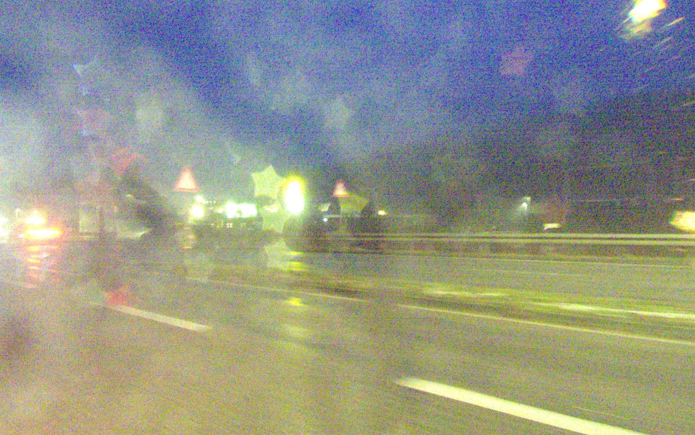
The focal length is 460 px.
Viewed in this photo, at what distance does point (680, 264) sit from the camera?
13395mm

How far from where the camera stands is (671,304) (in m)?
6.60

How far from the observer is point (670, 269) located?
11.6 m

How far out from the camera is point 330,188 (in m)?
19.8

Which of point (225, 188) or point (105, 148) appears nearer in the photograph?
point (225, 188)

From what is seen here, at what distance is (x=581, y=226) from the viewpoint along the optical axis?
62.0 ft

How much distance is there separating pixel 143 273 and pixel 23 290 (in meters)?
3.18

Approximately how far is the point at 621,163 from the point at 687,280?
58.3 meters

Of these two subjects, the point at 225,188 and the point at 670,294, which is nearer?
the point at 670,294

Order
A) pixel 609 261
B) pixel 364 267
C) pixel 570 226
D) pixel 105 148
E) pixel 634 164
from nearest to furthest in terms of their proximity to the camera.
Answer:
1. pixel 364 267
2. pixel 609 261
3. pixel 570 226
4. pixel 105 148
5. pixel 634 164

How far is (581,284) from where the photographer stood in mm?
9369

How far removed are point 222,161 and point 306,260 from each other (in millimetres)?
4527

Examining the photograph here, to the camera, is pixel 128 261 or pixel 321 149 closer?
pixel 128 261

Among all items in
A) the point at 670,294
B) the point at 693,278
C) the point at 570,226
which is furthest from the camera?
the point at 570,226

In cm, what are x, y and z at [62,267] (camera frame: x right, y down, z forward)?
(-902, 155, 1376)

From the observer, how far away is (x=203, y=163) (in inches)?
517

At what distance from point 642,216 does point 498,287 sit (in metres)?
13.4

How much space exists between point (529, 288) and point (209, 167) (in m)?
9.01

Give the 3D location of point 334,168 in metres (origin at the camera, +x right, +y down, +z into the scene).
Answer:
(-0.57, -2.06, 19.81)

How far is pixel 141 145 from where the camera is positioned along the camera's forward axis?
12456 mm

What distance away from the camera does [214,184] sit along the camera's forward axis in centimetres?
1323

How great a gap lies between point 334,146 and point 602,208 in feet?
36.0

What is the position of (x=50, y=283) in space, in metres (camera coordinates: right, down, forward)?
(-6.91, 1.49, 10.06)
